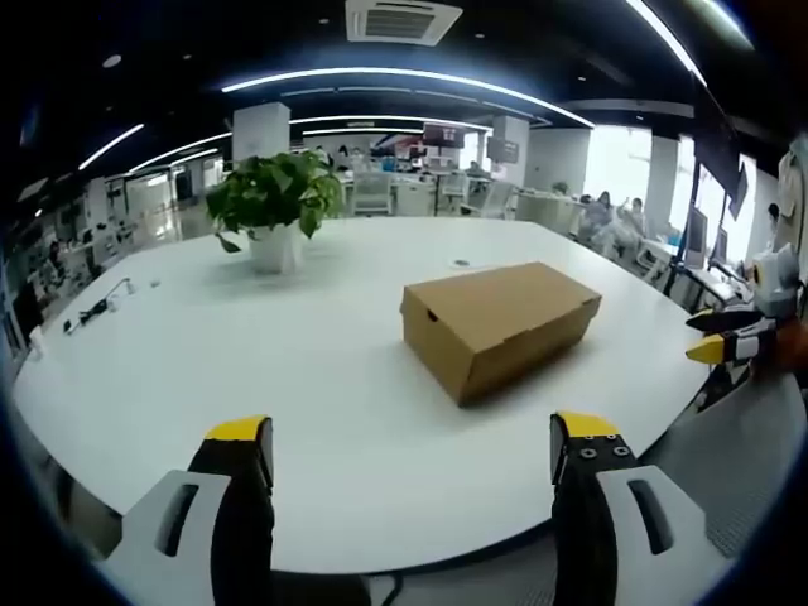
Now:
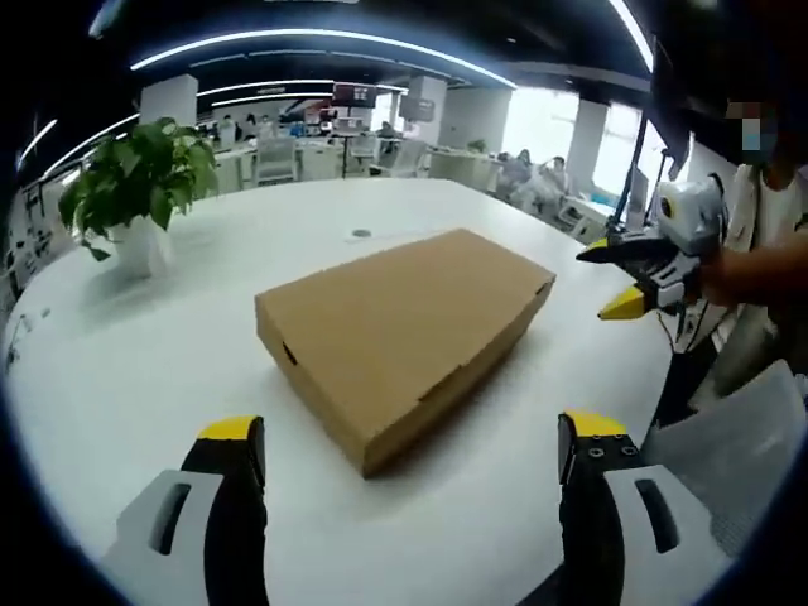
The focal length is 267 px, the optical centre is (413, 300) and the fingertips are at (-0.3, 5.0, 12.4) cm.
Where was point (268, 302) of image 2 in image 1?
[413, 290]
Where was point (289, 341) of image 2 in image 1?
[431, 309]
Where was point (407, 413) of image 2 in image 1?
[496, 345]
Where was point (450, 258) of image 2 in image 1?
[528, 279]
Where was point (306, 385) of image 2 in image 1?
[435, 337]
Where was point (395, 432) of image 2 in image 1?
[488, 364]
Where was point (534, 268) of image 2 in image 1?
[585, 289]
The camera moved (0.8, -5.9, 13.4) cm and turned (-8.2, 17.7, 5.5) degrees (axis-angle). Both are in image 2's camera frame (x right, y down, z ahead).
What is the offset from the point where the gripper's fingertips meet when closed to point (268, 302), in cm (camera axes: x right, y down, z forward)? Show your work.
Match in image 1: (413, 290)
Lens distortion: too large to triangulate
Depth by eye ≈ 18.8 cm
Right of the camera ≈ -11.4 cm
Down from the camera ≈ 0.1 cm
Offset = (right, down, depth) − fingertips = (-11.4, 0.1, 18.8) − (-0.3, 5.0, 12.4) = (-11.1, -4.9, 6.4) cm
Would closing now pinch that exact spot? no
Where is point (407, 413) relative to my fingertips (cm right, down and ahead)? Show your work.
Match in image 1: (496, 345)
Lens distortion: small
Corrected for the turn = (496, 345) rotated by (8.2, -17.7, -5.5) degrees = (412, 301)
Shift in y = 301 − 413 = -112 px
Pixels from centre = 301 − 300 = 1 px
Depth = (focal length × move down − pixels from centre × move ahead) / shift = (267 × (-5.9) − 1 × 13.4) / (-112) = (-1575.3 − 13.4) / (-112) = -1588.7 / (-112) = 14.2 cm
Right of the camera ≈ -0.4 cm
Down from the camera ≈ 6.4 cm
Offset = (right, down, depth) − fingertips = (-0.4, 6.4, 14.2) − (-0.3, 5.0, 12.4) = (-0.1, 1.4, 1.8) cm
Would closing now pinch that exact spot? no
